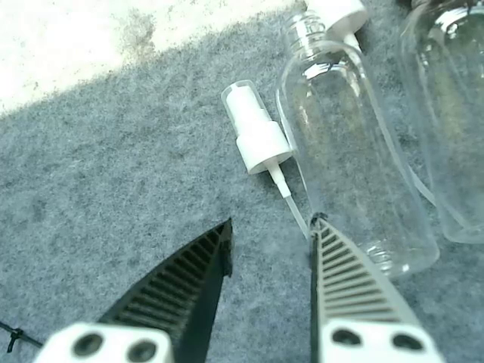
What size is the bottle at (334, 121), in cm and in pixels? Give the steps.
Physical span ≈ 12.3 cm
Endpoints: (296, 16), (392, 277)
Span in the image = √((392 − 296)² + (277 − 16)²) = 278 px
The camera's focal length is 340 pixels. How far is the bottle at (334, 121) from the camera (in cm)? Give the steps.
Depth = focal length × physical span ÷ span in the image = 340 × 12.3 ÷ 278 = 15.0 cm
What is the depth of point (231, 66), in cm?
17.8
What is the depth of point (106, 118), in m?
0.193
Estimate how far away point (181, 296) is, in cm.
9.2
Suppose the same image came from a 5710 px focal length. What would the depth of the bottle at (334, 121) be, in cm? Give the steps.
Depth = focal length × physical span ÷ span in the image = 5710 × 12.3 ÷ 278 = 252.6 cm
